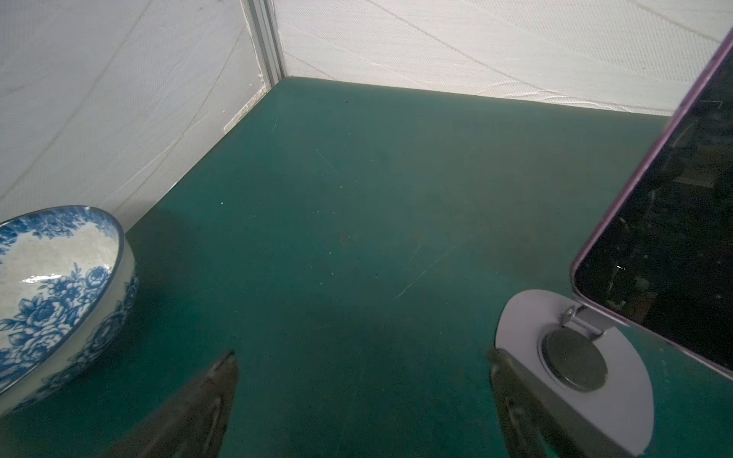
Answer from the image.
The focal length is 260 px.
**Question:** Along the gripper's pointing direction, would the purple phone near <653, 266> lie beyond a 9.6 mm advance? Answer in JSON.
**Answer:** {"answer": true}

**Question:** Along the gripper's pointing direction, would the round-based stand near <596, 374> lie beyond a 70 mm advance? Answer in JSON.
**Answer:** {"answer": false}

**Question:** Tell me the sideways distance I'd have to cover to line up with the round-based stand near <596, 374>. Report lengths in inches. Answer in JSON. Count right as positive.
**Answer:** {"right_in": 5.2}

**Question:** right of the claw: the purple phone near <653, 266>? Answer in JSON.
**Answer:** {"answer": true}

